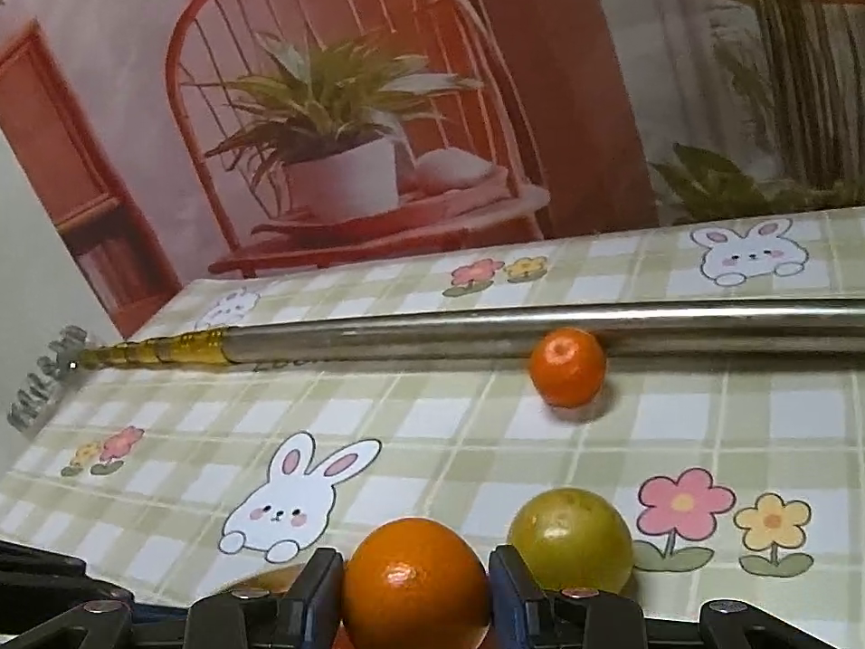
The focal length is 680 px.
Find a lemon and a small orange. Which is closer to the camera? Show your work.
Lemon: at (570, 533), depth ≈ 23.3 cm
Small orange: at (413, 586), depth ≈ 12.4 cm
Comparison: 12.4 < 23.3
Closer to the camera: small orange
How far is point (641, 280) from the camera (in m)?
0.415
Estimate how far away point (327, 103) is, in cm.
69.4
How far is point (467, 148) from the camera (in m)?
0.687
